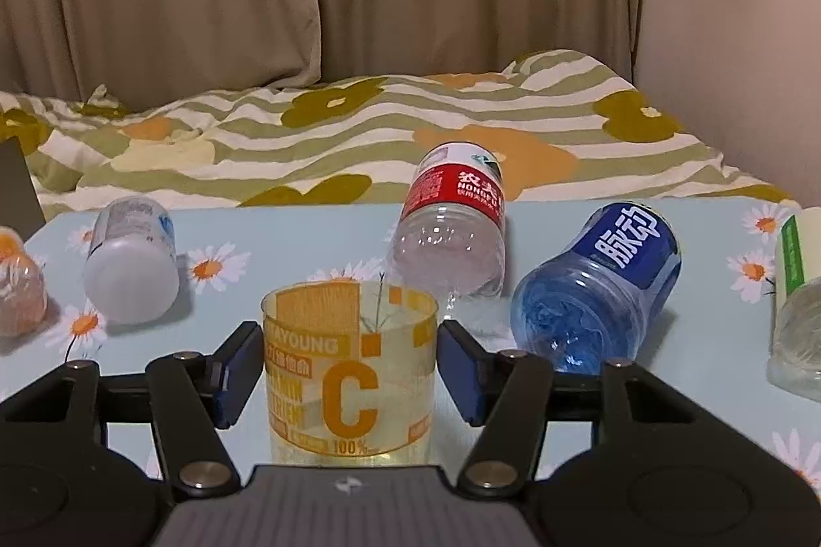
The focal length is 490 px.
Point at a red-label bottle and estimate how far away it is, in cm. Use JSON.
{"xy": [451, 234], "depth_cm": 23.7}
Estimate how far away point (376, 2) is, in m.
1.356
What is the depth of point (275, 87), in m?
1.381
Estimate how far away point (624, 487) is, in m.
0.048
